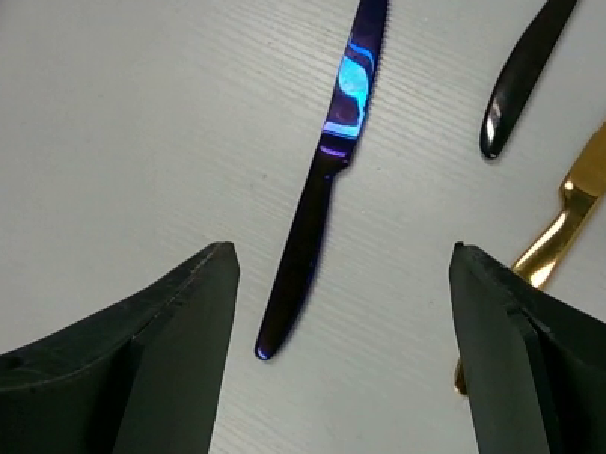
- gripper needs to line up with the gold knife located at [602, 162] — move left or right?
- right
- Is the black serrated knife located at [347, 115] positioned on the right or on the left of the gold knife located at [602, 162], as seen in the image?
- left
- Does a 3 in forward stroke of the gripper carry the fingertips past the black serrated knife located at [347, 115]?
- nope
- Does a forward translation of 2 in carry the gripper's fingertips past the point level with the gold knife located at [602, 162]?
- nope
